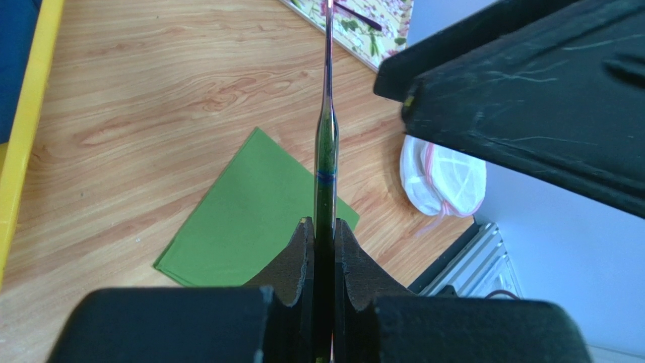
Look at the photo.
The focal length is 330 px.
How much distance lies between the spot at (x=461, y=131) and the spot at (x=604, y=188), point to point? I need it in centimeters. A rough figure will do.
About 3 cm.

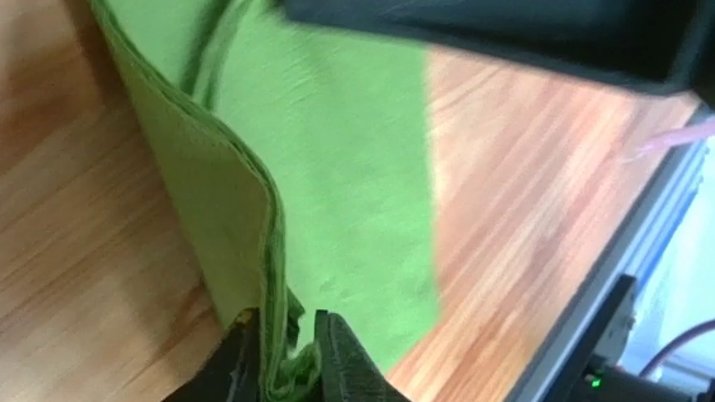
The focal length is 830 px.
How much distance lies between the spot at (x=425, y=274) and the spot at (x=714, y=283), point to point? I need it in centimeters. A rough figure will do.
About 61 cm.

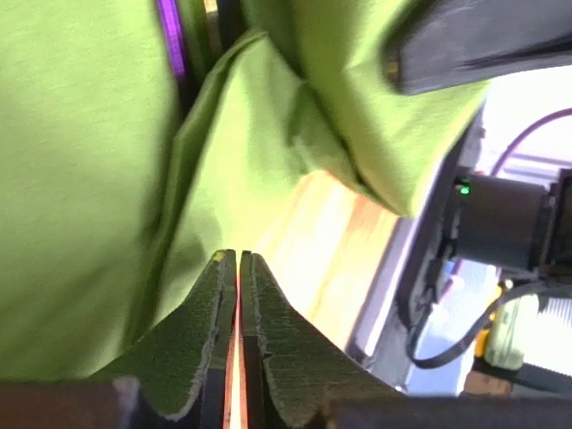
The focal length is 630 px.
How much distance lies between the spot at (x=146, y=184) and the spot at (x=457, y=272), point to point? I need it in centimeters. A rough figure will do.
About 39 cm.

